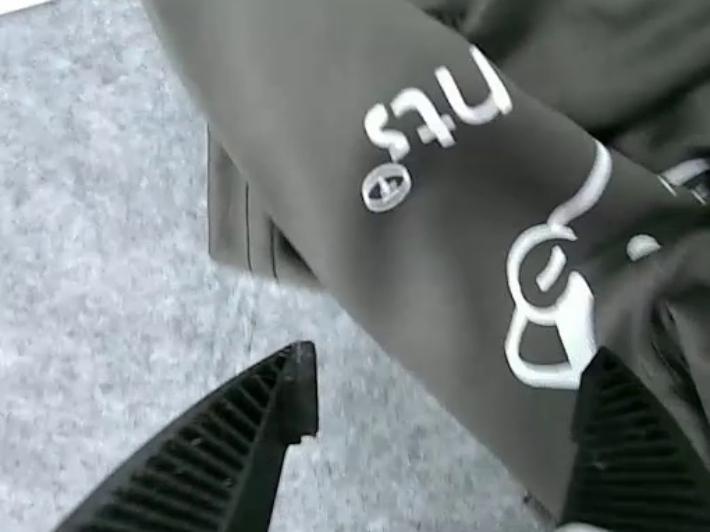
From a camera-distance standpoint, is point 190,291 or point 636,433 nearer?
point 636,433

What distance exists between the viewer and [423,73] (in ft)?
0.511

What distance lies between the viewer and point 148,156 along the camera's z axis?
0.179 metres

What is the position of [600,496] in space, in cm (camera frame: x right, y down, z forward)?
(3.3, 3.1, 8.7)

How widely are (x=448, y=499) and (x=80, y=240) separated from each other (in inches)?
5.92

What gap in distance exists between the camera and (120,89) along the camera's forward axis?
0.566 ft

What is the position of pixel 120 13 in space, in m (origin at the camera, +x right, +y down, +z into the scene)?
(-0.062, -0.067, 0.166)

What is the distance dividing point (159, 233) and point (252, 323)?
0.131ft

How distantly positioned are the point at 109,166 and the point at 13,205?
0.032 m

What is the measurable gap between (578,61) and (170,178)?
11.6 centimetres

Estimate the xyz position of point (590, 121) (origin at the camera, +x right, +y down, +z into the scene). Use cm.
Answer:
(6.0, -3.7, 16.4)

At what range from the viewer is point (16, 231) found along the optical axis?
186 millimetres

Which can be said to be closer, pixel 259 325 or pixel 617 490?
pixel 617 490

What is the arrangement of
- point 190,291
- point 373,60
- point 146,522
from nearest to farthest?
point 146,522 → point 373,60 → point 190,291

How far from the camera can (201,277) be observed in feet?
0.632

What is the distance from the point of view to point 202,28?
0.505 feet

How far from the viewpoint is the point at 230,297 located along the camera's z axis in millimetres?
195

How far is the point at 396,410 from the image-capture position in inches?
8.33

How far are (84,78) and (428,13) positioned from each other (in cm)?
9.4

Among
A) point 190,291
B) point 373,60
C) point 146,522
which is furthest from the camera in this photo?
point 190,291

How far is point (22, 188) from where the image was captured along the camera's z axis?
18.2 cm

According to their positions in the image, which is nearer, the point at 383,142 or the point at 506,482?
the point at 383,142

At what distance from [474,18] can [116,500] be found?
137 millimetres
